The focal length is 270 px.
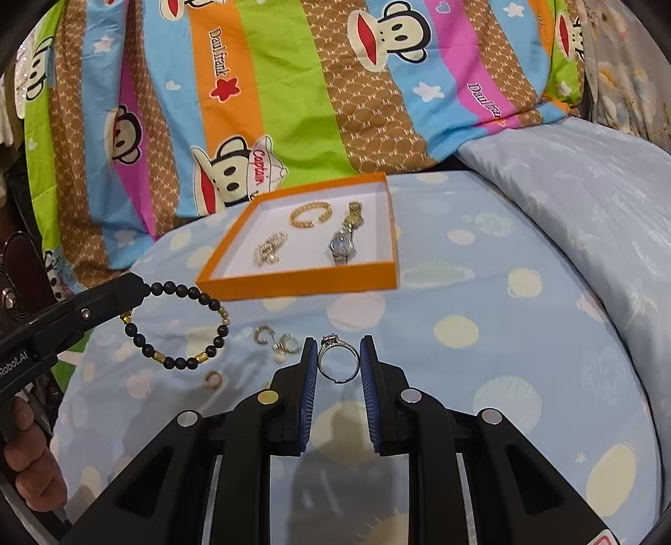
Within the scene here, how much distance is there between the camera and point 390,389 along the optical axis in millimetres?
84

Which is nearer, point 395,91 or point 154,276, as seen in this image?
point 154,276

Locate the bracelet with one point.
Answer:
[182,327]

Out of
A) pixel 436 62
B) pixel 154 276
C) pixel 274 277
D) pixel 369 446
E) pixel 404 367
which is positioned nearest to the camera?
pixel 369 446

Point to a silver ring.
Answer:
[336, 363]

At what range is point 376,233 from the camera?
30.1 centimetres

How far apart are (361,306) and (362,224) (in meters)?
0.132

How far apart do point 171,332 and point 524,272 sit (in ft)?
1.221

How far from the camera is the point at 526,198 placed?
0.247 metres

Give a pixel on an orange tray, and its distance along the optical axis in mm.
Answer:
[294, 282], 240 mm

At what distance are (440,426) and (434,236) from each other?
9.53 inches

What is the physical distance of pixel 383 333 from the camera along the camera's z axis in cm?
19.9

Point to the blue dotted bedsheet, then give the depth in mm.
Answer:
[487, 336], 172 mm

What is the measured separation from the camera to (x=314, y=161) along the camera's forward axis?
0.483m

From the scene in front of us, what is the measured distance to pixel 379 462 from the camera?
12.8 cm

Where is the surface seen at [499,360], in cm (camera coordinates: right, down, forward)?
(11.6, 6.1, 15.5)

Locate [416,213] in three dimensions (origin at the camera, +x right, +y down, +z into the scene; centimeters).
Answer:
(10.0, -7.4, 31.5)

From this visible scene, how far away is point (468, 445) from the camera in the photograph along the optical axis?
6.0cm

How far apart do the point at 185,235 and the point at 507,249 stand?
0.495m

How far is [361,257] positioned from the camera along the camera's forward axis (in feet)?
0.901

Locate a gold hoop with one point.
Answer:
[214, 380]

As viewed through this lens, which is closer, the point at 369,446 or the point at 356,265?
the point at 369,446
